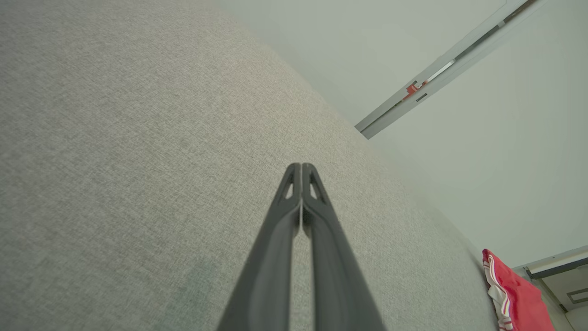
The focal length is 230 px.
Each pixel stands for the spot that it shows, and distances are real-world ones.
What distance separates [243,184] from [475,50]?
73.2 cm

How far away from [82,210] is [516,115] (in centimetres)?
97.1

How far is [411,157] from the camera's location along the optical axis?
812mm

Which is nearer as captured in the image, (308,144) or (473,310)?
(308,144)

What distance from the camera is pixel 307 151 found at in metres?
0.28

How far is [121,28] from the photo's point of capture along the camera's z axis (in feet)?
0.70

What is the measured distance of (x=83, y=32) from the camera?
184 millimetres

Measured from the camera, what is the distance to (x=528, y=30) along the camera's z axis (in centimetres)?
52.9

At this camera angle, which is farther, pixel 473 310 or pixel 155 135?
pixel 473 310

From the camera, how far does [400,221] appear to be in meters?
0.34

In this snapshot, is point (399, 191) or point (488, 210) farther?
point (488, 210)

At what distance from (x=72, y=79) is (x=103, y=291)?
150mm

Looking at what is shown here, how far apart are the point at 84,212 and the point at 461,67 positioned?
82.4 cm

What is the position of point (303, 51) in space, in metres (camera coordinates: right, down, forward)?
(0.031, -0.335, 0.698)

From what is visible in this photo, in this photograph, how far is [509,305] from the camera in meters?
0.39

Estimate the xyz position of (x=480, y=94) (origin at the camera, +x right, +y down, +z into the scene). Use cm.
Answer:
(55.6, -18.9, 64.5)

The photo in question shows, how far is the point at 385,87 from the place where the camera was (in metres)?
0.70

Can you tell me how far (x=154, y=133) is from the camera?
6.83 inches

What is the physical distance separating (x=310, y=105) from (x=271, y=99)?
0.296 ft

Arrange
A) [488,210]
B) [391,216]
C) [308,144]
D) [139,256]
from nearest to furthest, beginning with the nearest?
1. [139,256]
2. [308,144]
3. [391,216]
4. [488,210]

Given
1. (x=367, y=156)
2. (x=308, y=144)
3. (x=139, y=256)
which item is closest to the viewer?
(x=139, y=256)

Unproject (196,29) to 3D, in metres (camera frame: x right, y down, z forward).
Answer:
(-0.131, -0.172, 0.294)

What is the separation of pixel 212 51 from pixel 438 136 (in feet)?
2.49
